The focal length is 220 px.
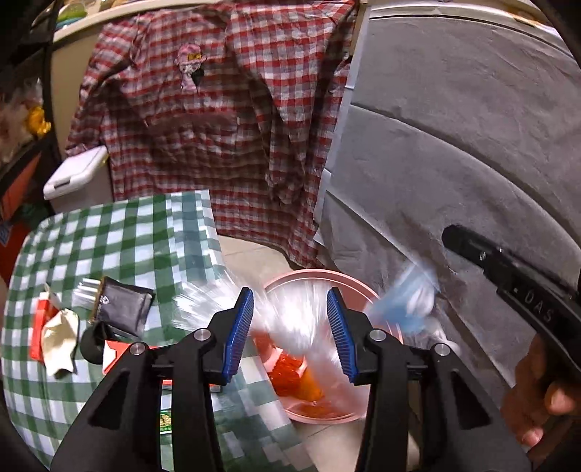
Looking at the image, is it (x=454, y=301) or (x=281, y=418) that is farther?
(x=454, y=301)

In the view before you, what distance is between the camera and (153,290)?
245mm

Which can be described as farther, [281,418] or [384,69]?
[384,69]

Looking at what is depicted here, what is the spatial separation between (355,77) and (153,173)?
26.85 inches

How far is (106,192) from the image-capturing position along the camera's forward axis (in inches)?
21.47

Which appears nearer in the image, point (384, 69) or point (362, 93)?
point (384, 69)

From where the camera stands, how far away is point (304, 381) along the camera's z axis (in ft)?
1.332

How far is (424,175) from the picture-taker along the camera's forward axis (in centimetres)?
26.9

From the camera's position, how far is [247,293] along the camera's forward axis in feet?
0.372

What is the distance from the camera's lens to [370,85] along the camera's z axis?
309 mm

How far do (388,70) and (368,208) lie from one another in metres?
0.251

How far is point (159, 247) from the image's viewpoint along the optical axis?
12.14 inches

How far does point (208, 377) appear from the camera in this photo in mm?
62

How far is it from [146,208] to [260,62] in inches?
14.92

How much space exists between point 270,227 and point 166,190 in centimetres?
39.8

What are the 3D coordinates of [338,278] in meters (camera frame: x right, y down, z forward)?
(0.082, 0.072, 0.375)

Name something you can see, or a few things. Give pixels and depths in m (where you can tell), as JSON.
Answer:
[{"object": "black pouch", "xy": [121, 307], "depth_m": 0.212}, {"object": "red box", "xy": [40, 323]}, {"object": "clear bag", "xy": [290, 320]}, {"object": "pink bin", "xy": [357, 287], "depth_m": 0.368}, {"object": "checked worktop", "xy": [127, 236], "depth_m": 0.308}]

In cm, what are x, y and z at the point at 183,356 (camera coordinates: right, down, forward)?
(-3.7, 4.2, 6.3)
